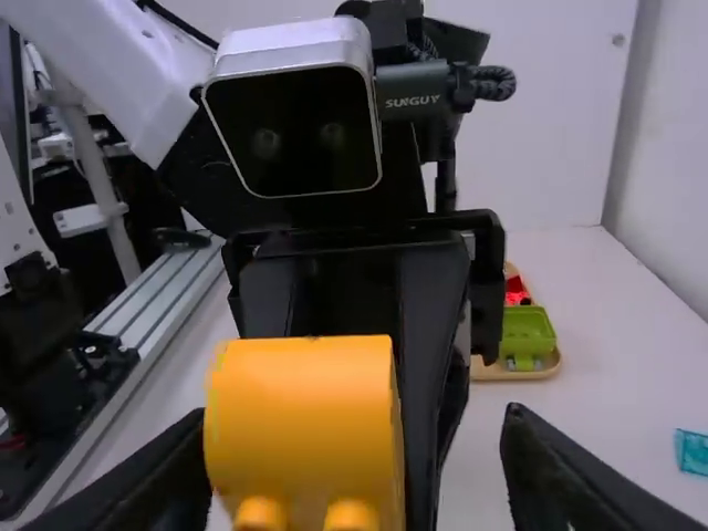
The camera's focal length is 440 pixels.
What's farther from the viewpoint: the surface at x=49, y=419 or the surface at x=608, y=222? I'd go with the surface at x=608, y=222.
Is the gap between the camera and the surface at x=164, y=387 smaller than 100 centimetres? yes
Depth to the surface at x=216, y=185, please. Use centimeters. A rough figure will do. That's 22 centimetres.
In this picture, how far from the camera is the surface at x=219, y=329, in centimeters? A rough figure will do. It's roughly 60 centimetres from the lens.
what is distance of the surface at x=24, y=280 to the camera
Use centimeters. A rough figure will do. Maybe 33 centimetres.
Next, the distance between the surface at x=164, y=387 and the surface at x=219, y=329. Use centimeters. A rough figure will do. It comes to 12 centimetres.
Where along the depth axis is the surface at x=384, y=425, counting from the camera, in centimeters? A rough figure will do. I'd estimate 7 centimetres.
